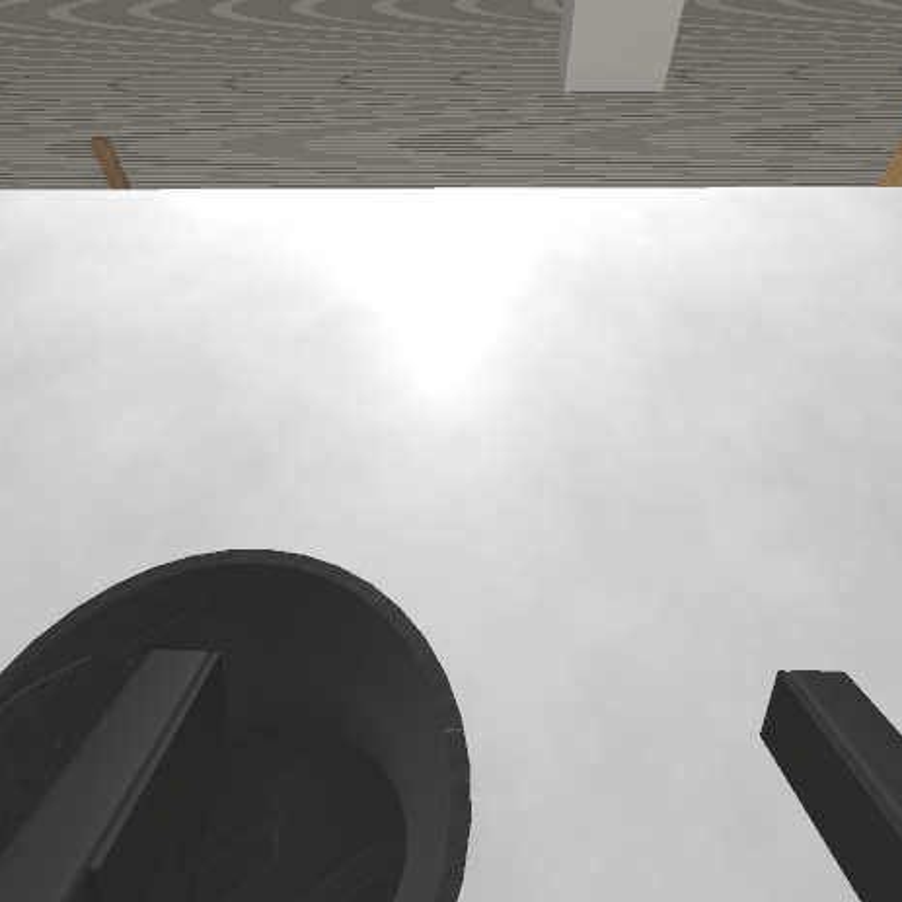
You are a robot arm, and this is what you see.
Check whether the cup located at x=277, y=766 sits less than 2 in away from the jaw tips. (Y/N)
N
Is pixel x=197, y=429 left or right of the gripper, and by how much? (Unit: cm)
left by 11.2 cm
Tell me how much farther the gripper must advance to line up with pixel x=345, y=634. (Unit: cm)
1.8 cm
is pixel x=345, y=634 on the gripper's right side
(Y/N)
N
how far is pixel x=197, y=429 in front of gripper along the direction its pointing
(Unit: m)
0.148 m
